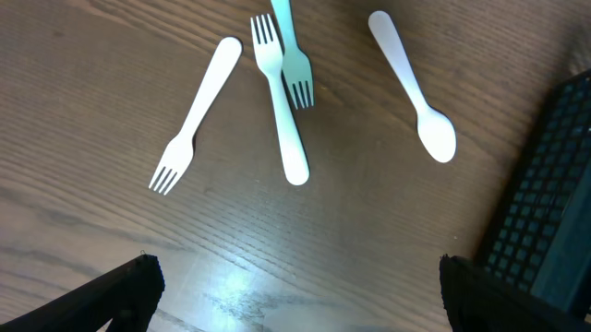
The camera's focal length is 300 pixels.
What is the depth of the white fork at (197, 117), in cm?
28.6
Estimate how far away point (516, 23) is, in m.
0.29
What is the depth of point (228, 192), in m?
0.29
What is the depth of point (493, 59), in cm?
29.3
